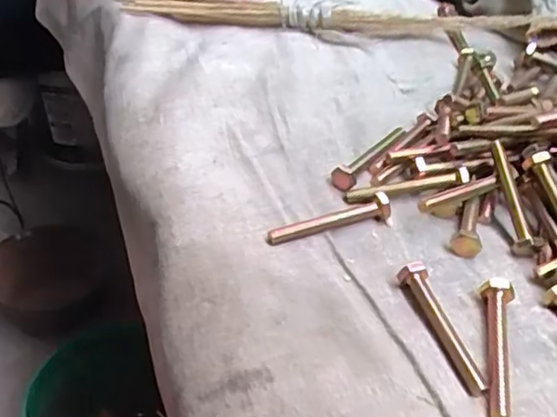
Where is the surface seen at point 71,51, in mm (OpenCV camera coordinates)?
(-191, -145, 571)

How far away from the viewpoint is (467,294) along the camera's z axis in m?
0.289

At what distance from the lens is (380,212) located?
320 millimetres

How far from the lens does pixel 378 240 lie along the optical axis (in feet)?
1.030

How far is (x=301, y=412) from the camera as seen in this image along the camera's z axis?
235 mm

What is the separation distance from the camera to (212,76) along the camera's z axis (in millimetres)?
427

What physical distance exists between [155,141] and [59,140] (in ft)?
2.910

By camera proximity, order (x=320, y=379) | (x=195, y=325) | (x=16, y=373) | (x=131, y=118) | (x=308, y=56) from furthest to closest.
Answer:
(x=16, y=373)
(x=308, y=56)
(x=131, y=118)
(x=195, y=325)
(x=320, y=379)

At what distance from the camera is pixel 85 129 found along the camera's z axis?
1.153 meters

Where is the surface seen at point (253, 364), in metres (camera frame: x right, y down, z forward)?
(-0.010, 0.065, 0.254)

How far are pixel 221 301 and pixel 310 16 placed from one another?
28.0 cm

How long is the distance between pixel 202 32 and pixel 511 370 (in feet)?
1.111

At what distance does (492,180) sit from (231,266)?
14.9 cm

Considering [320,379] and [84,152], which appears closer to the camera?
[320,379]

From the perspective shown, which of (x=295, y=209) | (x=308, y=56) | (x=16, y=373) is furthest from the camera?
(x=16, y=373)

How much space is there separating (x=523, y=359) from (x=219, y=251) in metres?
0.144

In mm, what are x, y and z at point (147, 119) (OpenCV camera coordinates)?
(-83, -56, 390)

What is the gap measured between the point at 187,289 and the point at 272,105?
15.9cm

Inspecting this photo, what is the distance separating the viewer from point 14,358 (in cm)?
86.4

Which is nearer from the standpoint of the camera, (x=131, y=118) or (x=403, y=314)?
(x=403, y=314)

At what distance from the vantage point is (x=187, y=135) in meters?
0.376

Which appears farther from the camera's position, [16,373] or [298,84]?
[16,373]

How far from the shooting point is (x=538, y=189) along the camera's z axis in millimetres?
327
